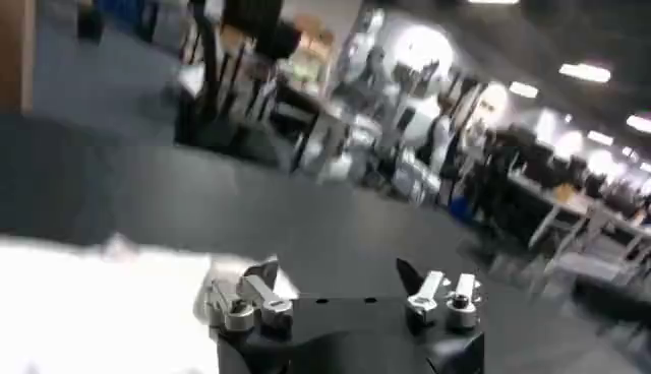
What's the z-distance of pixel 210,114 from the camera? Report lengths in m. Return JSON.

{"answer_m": 1.54}

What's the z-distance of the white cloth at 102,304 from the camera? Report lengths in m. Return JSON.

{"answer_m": 0.25}

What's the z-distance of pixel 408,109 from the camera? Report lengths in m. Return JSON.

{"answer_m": 2.20}

